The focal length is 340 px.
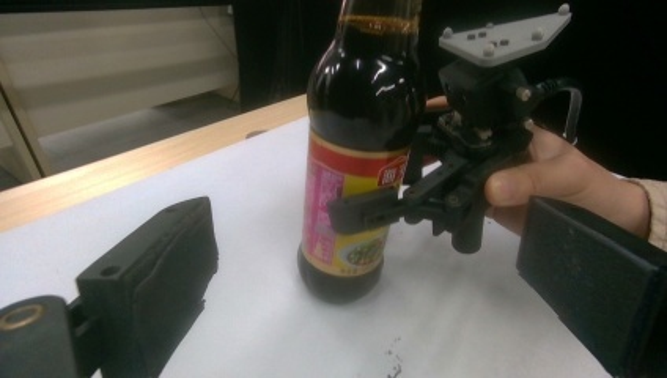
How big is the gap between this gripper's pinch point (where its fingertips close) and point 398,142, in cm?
7.7

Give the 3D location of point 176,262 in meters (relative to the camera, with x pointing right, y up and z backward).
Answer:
(-0.033, -0.016, -0.072)

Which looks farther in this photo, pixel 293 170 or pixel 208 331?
pixel 293 170

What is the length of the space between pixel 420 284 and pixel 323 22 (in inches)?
46.15

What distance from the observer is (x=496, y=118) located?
19.4cm

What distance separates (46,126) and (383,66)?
1517mm

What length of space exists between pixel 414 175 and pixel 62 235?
0.293 m

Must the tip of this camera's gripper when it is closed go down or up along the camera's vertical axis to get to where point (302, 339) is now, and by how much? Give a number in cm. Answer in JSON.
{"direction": "down", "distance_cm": 9.5}

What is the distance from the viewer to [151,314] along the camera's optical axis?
6.3 centimetres

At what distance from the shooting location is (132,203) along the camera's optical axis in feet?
1.056

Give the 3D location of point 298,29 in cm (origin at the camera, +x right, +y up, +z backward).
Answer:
(-13.0, 61.0, -130.1)

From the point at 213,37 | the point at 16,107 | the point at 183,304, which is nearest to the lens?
the point at 183,304

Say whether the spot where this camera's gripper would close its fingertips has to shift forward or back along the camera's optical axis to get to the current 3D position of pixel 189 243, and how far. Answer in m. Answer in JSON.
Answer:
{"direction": "back", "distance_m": 0.035}

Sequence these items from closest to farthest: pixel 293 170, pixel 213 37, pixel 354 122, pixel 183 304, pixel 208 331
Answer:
1. pixel 183 304
2. pixel 354 122
3. pixel 208 331
4. pixel 293 170
5. pixel 213 37

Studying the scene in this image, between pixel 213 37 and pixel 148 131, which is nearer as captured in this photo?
pixel 213 37

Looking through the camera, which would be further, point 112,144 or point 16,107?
point 112,144

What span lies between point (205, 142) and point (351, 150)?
0.356 meters

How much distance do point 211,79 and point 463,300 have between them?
69.99 inches

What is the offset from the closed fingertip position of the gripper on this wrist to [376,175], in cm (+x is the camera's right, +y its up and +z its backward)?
(1.4, 1.4, -7.4)

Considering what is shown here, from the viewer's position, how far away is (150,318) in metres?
0.063

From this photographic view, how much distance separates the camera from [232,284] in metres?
0.260

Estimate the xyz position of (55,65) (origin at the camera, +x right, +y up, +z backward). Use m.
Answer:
(-0.965, 0.430, -1.180)

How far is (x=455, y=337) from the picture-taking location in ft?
0.793

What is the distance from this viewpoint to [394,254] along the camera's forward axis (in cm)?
30.4

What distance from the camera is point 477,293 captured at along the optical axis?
0.277m

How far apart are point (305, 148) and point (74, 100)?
50.18 inches

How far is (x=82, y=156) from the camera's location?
5.139 ft
